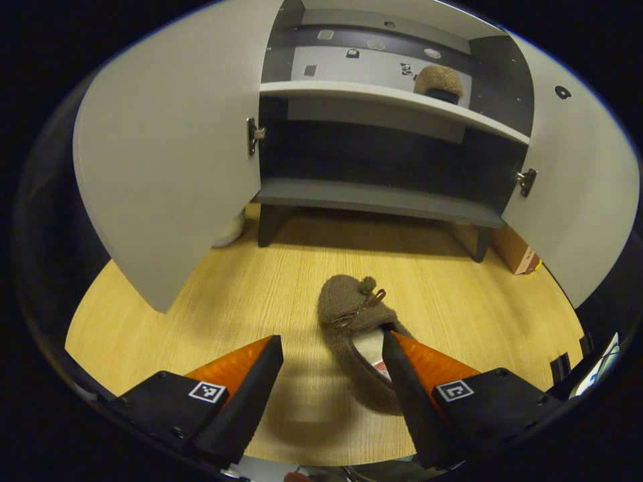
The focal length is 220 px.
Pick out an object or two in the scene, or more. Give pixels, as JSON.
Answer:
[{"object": "brown fuzzy shoe", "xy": [353, 335]}, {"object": "small box", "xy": [514, 248]}]

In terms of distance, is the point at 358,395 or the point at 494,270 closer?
the point at 358,395

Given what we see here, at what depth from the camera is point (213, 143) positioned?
0.176 metres

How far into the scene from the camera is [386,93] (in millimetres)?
205

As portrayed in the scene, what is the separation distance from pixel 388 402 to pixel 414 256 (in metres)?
0.326

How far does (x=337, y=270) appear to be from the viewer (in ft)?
1.246

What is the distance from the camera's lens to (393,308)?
1.029ft

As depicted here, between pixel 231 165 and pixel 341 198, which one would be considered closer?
pixel 231 165

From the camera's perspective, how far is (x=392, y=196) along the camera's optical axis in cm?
35.2

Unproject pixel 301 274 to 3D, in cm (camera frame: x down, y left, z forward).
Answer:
(6.6, 3.6, 36.8)

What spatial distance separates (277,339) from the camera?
141 millimetres

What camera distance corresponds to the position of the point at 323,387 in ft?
0.685

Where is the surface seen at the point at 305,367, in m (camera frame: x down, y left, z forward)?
(0.186, 0.023, 0.232)

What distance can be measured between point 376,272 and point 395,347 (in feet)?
0.875

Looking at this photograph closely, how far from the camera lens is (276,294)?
329 mm

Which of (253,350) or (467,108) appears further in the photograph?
(467,108)

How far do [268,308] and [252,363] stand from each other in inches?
8.37

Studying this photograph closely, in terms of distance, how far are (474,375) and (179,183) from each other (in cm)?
24.5
